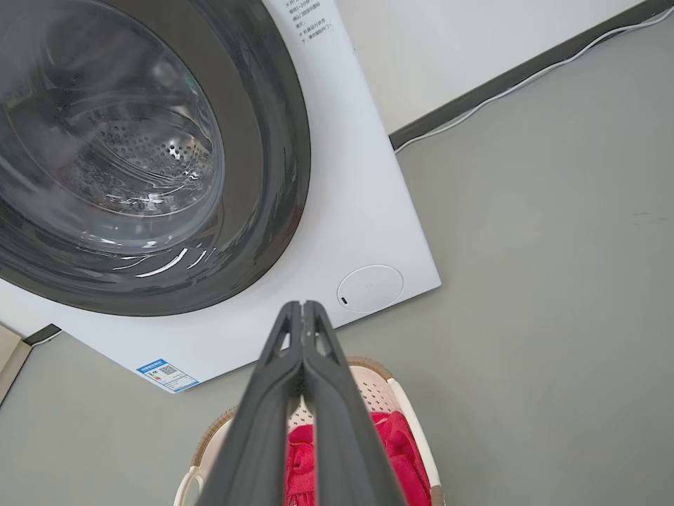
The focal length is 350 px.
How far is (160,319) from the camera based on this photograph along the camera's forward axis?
1.736 ft

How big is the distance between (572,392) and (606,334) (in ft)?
0.273

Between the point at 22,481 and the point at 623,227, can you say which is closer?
the point at 623,227

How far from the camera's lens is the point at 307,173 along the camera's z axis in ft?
1.316

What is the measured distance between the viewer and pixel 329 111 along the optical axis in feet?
1.287

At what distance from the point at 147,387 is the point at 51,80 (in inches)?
25.86

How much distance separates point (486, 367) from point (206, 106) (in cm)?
45.4

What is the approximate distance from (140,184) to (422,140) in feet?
2.427

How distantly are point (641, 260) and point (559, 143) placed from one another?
314 millimetres

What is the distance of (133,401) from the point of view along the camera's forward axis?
730mm

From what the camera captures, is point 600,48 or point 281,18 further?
point 600,48

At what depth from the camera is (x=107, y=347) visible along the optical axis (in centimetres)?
55.7

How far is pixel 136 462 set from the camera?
0.598 m

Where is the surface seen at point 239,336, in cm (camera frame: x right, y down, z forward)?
(-17.0, 14.4, 57.7)

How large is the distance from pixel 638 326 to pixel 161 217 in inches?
22.97

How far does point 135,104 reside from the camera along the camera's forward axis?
0.373m

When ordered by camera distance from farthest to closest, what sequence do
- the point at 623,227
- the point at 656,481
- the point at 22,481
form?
the point at 22,481 > the point at 623,227 > the point at 656,481

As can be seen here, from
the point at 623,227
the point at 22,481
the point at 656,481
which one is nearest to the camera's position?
the point at 656,481

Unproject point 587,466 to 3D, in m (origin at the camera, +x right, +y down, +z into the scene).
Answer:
(0.242, 0.207, 0.340)

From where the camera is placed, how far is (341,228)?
1.571 ft

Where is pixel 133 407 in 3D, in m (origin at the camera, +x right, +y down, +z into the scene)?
(-0.464, 0.352, 0.717)

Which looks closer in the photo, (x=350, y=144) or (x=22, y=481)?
(x=350, y=144)

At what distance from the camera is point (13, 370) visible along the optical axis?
1092mm
